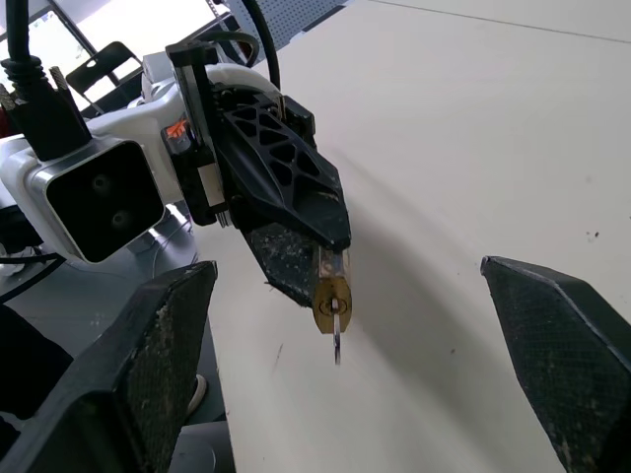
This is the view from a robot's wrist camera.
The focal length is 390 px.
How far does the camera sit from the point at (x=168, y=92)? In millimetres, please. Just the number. 173
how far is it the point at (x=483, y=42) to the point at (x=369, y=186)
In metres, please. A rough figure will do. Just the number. 0.19
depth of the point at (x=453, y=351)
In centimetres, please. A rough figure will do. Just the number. 19
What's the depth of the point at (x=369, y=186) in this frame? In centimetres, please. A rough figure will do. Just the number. 31
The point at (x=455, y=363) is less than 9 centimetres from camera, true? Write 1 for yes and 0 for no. 0
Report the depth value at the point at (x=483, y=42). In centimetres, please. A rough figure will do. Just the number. 36
